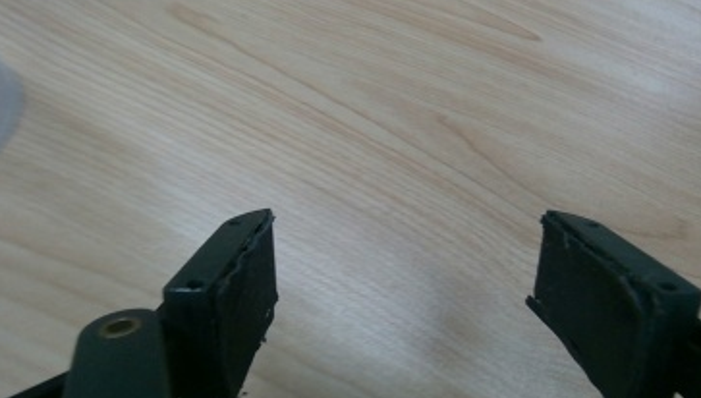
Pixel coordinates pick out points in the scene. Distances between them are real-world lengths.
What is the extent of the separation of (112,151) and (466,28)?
0.481 ft

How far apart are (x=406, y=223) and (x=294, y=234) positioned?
0.125 feet

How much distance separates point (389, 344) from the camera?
12.8cm

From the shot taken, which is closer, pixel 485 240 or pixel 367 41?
pixel 485 240

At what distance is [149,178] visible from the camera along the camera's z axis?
5.79 inches

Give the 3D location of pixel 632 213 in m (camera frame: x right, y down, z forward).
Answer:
(0.104, 0.005, 0.149)

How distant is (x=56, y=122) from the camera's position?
6.06 inches

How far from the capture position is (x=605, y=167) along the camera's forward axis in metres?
0.16

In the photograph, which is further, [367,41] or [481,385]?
[367,41]

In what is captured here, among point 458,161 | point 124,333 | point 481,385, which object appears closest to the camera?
point 124,333

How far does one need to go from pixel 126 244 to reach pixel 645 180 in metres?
0.19

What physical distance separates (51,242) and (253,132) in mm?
74

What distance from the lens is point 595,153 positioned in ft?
0.52

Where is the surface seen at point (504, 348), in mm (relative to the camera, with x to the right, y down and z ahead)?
(49, 47, 129)

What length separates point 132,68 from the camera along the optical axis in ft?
0.54

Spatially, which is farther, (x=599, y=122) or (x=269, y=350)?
(x=599, y=122)

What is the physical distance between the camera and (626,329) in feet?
0.22

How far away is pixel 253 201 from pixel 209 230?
17 mm

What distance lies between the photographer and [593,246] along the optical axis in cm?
7.9

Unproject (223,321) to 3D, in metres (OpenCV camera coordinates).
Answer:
(-0.021, 0.020, 0.070)

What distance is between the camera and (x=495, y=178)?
15.2 centimetres

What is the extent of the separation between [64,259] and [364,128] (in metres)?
0.11

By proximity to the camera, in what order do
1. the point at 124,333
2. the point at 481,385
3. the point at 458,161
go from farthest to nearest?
1. the point at 458,161
2. the point at 481,385
3. the point at 124,333
